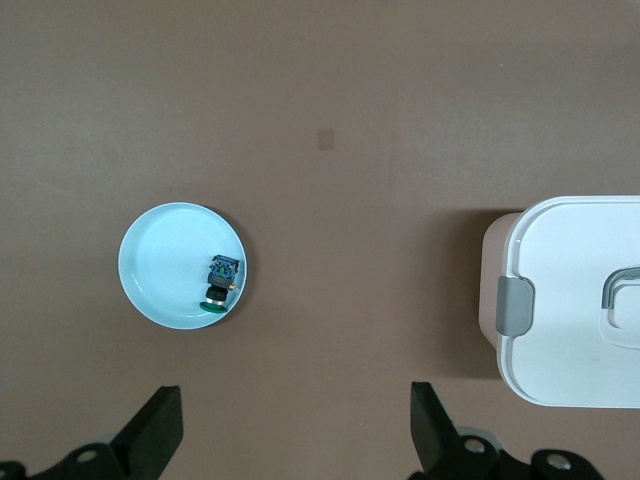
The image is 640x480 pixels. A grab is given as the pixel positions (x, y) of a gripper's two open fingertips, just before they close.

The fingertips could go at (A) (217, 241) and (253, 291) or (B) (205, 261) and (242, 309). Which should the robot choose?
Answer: B

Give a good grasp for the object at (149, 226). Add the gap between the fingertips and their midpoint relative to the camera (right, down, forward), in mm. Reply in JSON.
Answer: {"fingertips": [[199, 294], [215, 327]], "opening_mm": 55, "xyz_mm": [-170, 98, 571]}

